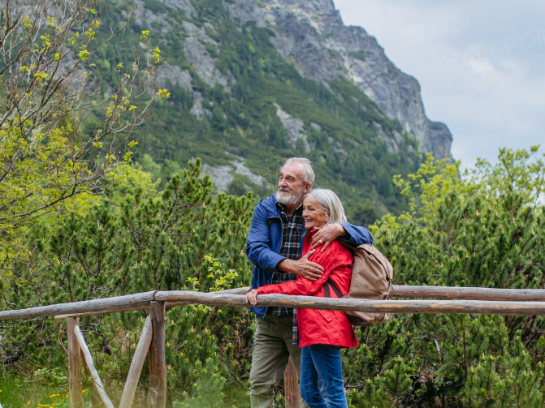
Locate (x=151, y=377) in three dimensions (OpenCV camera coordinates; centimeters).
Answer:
(-81, 117, 437)

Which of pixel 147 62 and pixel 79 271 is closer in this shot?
pixel 79 271

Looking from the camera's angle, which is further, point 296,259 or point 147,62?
point 147,62

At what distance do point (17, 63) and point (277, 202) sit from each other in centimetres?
743

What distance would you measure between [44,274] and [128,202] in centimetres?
198

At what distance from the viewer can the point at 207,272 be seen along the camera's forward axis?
764 centimetres

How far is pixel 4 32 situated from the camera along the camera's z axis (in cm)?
1002

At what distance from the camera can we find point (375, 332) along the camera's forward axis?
6.13 meters

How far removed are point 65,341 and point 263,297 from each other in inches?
201

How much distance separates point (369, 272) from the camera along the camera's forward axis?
3614 millimetres

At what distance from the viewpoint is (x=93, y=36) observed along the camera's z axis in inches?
409

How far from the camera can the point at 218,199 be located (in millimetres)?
8722

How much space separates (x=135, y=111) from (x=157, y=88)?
1370 millimetres

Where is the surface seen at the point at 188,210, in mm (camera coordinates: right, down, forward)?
(-1099, 90, 8546)

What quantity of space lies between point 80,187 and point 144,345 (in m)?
5.93

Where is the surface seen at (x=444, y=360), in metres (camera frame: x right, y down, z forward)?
(1.59, 1.45, 6.10)

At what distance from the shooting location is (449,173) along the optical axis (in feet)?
115

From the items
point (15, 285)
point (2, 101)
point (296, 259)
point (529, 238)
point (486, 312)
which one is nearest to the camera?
point (486, 312)

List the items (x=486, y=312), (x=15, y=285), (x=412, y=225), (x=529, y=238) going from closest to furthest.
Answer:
1. (x=486, y=312)
2. (x=529, y=238)
3. (x=412, y=225)
4. (x=15, y=285)

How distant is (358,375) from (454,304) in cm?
334

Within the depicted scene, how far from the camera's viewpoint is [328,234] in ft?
11.7

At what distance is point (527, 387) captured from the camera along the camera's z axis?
522 centimetres

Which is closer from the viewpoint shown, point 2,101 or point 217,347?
point 217,347
